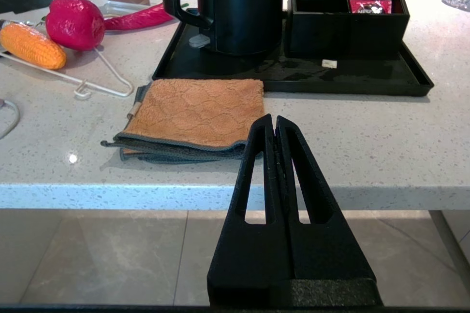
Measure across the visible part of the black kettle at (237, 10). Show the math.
Real span ~ 16.7 cm
Edges: (165, 10), (281, 10)
Span in the image = 281 - 165 = 116 px
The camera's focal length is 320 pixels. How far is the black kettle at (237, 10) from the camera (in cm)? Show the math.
Depth = focal length * real span / span in the image = 320 * 16.7 / 116 = 46.1 cm
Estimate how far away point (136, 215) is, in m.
1.293
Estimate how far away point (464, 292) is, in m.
1.091
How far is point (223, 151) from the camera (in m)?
0.305
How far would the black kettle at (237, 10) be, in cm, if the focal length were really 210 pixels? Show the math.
Depth = focal length * real span / span in the image = 210 * 16.7 / 116 = 30.2 cm
